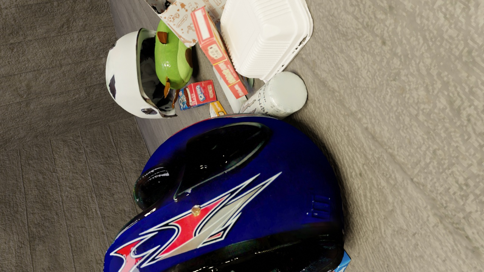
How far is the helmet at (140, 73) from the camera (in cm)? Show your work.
Endpoints: (127, 33), (153, 118)
Real span ~ 23.2 cm
Span in pixels = sqrt((153 - 127)**2 + (118 - 33)**2) = 89 px
Focal length ~ 350 px
Depth = focal length * real span / span in pixels = 350 * 23.2 / 89 = 91.2 cm
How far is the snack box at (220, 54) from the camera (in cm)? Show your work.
Endpoints: (195, 10), (238, 98)
Real span ~ 16.1 cm
Span in pixels = sqrt((238 - 195)**2 + (98 - 10)**2) = 98 px
Depth = focal length * real span / span in pixels = 350 * 16.1 / 98 = 57.5 cm
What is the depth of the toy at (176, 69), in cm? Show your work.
Endpoints: (166, 25), (172, 108)
Real span ~ 20.4 cm
Span in pixels = sqrt((172 - 166)**2 + (108 - 25)**2) = 83 px
Depth = focal length * real span / span in pixels = 350 * 20.4 / 83 = 86.0 cm
